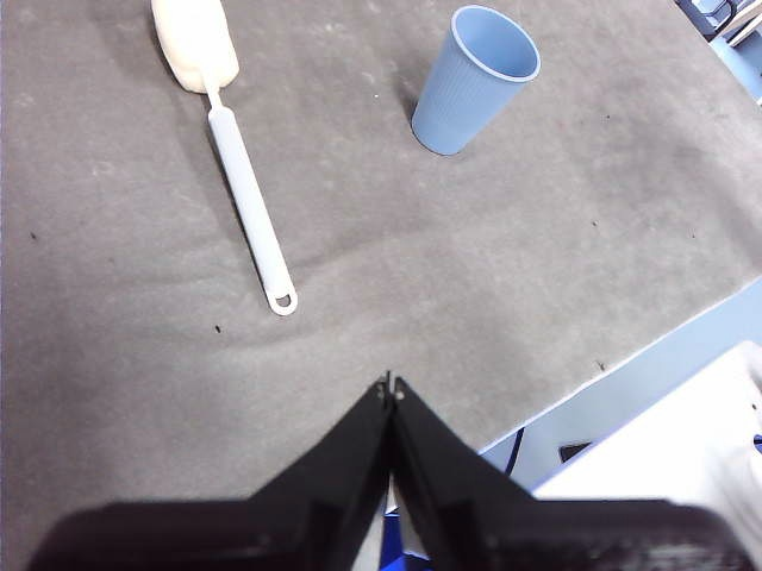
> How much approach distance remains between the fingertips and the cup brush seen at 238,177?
27.9cm more.
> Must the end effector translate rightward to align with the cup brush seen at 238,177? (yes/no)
No
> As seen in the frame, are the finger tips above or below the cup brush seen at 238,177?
The finger tips appear below the cup brush seen at 238,177 in the frame.
